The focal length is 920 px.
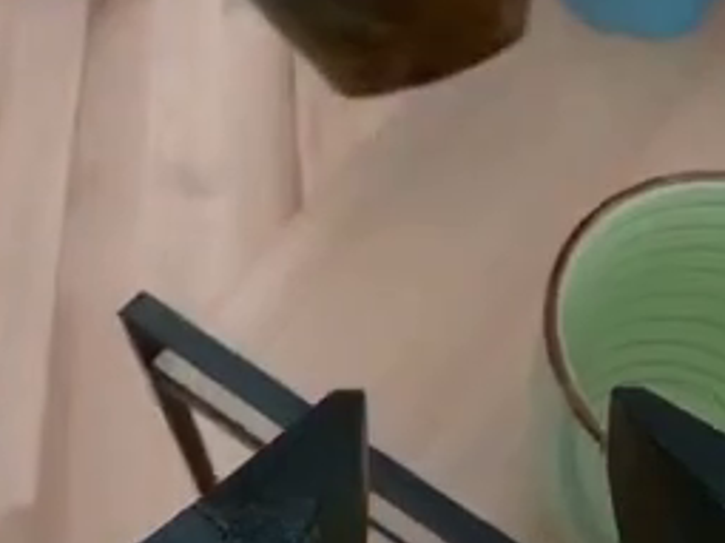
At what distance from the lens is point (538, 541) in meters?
0.262

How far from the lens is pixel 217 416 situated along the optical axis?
30.6cm

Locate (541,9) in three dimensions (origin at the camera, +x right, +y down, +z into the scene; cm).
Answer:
(8.1, -11.7, 40.9)

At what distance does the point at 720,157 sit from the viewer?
354 mm

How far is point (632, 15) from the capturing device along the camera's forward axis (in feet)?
1.280

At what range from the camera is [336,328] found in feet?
1.032

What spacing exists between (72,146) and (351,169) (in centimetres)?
27.7

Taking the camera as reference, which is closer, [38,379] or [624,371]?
[624,371]

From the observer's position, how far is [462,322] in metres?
0.314

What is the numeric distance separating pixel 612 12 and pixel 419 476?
22.8cm

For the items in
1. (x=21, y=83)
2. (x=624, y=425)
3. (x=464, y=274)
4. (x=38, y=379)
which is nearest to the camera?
(x=624, y=425)

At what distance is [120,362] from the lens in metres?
0.485

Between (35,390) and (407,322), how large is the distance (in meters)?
0.248

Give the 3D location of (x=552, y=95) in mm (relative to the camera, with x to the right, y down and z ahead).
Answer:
(79, -73, 376)

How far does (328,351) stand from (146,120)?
32.0cm

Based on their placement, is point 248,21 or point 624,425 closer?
point 624,425

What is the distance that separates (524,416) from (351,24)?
135mm

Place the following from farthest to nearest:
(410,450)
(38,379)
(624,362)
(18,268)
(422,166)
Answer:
(18,268) → (38,379) → (422,166) → (410,450) → (624,362)

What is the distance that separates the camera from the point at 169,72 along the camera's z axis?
60.2cm

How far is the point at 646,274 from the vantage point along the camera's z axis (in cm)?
22.7

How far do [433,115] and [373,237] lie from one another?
6.6 centimetres

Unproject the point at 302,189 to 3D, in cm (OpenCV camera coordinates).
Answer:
(-3.4, -4.9, 54.6)

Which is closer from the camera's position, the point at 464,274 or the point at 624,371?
the point at 624,371
